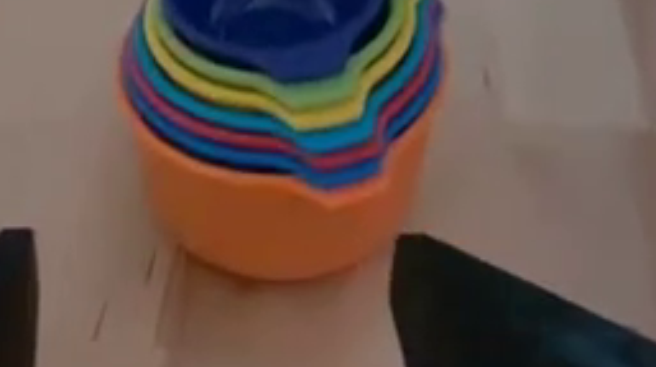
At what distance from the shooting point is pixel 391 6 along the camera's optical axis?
0.202m

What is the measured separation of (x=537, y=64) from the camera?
0.288m

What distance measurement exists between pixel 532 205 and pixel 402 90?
73 mm

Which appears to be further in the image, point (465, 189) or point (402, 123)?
point (465, 189)

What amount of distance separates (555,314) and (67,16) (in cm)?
25.4

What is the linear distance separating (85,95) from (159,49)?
93 mm

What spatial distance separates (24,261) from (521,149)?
197 mm

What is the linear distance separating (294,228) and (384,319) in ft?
0.124

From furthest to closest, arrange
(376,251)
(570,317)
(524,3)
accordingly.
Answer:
(524,3) > (376,251) > (570,317)

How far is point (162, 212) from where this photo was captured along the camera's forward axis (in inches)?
8.65

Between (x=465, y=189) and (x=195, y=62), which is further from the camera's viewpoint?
(x=465, y=189)

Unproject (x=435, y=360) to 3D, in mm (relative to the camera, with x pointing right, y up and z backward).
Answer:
(12, -20, -101)

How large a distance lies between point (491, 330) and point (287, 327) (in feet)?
0.443

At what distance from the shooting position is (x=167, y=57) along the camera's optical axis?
7.38 inches

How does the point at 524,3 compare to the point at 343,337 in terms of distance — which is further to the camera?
the point at 524,3

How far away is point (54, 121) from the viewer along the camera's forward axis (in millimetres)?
262

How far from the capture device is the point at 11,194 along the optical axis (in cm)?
24.2

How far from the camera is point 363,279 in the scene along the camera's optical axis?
230 mm

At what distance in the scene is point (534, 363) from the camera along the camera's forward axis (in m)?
0.082

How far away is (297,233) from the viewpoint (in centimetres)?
20.4

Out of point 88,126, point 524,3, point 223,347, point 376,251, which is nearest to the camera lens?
point 223,347

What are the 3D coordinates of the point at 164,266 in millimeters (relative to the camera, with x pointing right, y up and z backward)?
(-46, -23, -229)

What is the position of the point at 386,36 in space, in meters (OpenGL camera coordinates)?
(0.013, 0.034, -0.195)
